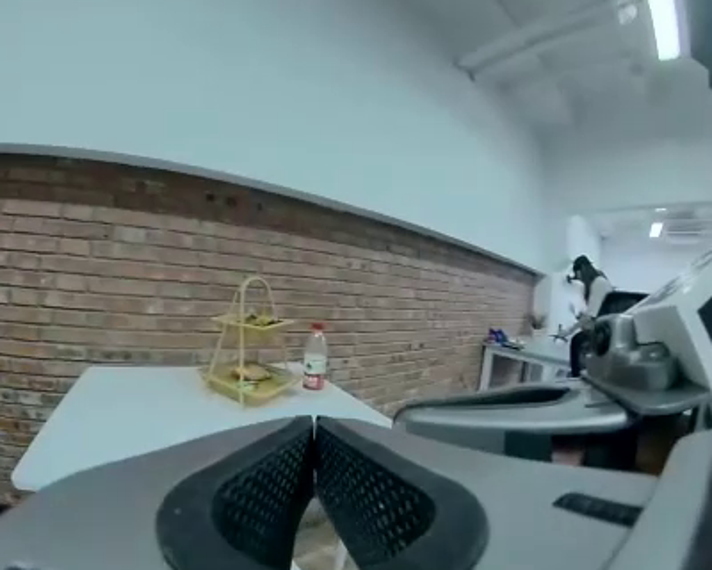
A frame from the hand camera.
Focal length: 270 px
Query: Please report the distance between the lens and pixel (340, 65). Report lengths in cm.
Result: Approximately 98 cm.
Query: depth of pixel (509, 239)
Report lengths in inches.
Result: Approximately 76 in.
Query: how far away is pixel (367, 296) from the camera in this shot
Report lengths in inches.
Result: Approximately 51 in.
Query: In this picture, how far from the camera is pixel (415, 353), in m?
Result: Approximately 1.54 m.
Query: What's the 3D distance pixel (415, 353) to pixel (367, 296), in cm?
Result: Approximately 51 cm.
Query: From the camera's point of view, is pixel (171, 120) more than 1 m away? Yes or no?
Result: No.
